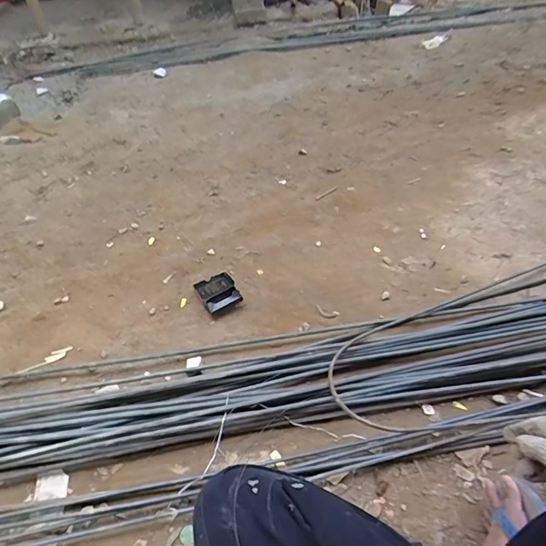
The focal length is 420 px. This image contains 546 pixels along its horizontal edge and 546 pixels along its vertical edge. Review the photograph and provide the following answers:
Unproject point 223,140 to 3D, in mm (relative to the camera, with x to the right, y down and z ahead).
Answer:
(-199, -539, 1704)

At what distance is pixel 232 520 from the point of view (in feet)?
1.628

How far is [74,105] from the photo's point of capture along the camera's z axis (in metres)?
2.082

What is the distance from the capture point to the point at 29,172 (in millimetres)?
1575

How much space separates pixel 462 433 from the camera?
2.459ft

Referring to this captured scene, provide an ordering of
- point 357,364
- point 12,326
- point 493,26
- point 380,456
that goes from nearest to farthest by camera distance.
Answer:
point 380,456
point 357,364
point 12,326
point 493,26

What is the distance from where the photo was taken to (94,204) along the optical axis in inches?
55.25

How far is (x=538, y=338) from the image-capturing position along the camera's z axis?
2.843ft

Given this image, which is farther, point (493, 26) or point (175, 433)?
point (493, 26)

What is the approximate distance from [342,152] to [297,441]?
107.8 centimetres

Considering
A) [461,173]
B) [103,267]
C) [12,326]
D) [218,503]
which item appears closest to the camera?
[218,503]

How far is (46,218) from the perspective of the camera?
4.465 feet

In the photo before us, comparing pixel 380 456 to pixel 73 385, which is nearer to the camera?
pixel 380 456

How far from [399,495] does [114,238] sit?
3.323 feet

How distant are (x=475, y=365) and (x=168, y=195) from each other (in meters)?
1.048

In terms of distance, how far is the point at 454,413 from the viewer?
80.2 centimetres

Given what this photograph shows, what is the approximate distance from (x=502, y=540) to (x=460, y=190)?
963 millimetres

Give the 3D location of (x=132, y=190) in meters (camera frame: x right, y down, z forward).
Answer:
(-0.488, -0.285, 1.453)

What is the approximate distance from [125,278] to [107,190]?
1.554 ft

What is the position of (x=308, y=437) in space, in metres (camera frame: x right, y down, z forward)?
(0.066, 0.308, 0.785)

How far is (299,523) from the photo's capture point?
1.637 ft

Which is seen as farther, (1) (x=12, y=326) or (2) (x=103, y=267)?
(2) (x=103, y=267)

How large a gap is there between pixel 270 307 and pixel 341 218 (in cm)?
39.0
